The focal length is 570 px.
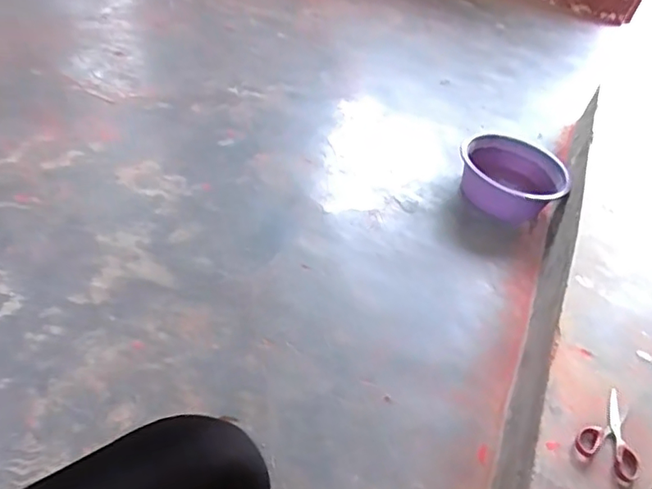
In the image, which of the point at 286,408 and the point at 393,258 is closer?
the point at 286,408

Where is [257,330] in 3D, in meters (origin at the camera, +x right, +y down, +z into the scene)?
(-0.126, 0.157, 1.047)

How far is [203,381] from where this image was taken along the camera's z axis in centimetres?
95.8

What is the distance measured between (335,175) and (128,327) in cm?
64.3

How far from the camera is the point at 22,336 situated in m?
0.97

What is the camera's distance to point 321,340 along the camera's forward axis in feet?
3.42

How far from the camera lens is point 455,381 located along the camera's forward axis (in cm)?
105.5

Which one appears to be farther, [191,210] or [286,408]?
[191,210]

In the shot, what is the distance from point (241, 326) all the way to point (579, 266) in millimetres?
648

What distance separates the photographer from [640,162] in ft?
4.85

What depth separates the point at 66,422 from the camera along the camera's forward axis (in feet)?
2.82

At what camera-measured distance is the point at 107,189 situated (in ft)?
4.17

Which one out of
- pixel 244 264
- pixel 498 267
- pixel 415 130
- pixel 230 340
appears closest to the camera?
pixel 230 340

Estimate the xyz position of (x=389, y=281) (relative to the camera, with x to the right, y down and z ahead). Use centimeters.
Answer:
(13.5, 7.8, 121.6)

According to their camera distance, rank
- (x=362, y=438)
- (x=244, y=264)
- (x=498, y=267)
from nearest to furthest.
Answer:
1. (x=362, y=438)
2. (x=244, y=264)
3. (x=498, y=267)

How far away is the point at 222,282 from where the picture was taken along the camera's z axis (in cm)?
112.6

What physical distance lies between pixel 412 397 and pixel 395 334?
0.13m

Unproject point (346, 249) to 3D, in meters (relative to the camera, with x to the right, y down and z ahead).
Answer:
(0.045, 0.010, 1.252)

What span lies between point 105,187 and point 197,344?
1.595ft

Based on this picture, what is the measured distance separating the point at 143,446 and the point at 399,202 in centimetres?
106.1

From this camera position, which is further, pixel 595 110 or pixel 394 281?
pixel 595 110

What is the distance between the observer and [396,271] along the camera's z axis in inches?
49.08

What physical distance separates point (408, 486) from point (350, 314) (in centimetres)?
33.0
